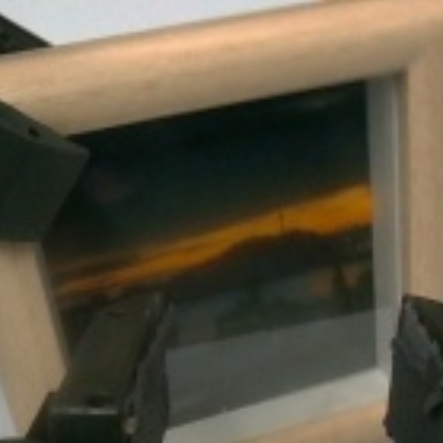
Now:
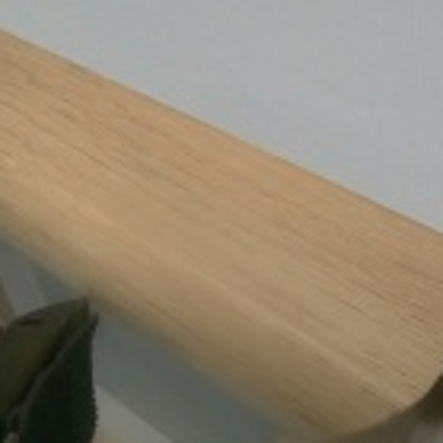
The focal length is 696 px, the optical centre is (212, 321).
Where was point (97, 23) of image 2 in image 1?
hidden
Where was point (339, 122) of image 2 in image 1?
hidden
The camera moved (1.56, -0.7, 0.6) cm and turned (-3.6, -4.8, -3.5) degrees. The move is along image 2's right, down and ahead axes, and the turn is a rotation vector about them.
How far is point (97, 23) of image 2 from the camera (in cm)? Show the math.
In image 1: hidden, so can't triangulate
Depth ~ 37.1 cm
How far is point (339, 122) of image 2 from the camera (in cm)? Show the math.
In image 1: hidden, so can't triangulate
Depth ~ 30.4 cm
